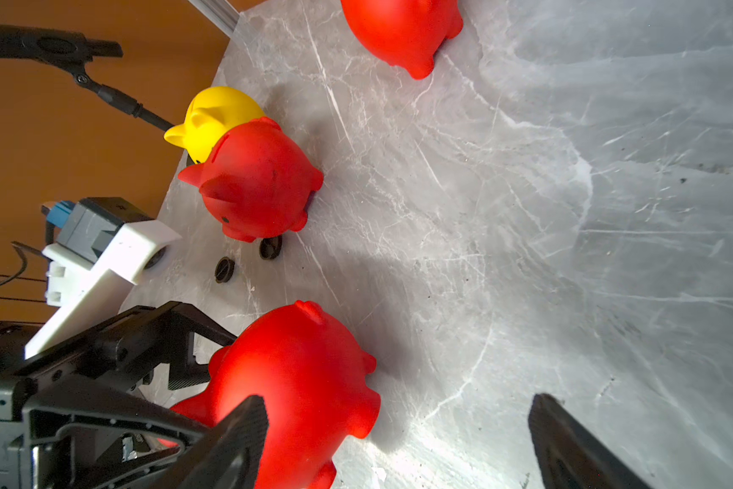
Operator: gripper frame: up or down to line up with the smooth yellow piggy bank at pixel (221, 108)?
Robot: up
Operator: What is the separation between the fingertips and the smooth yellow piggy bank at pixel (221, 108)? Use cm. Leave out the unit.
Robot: 39.3
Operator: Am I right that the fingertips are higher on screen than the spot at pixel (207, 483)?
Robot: yes
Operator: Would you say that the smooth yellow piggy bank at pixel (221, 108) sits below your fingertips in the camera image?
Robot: no
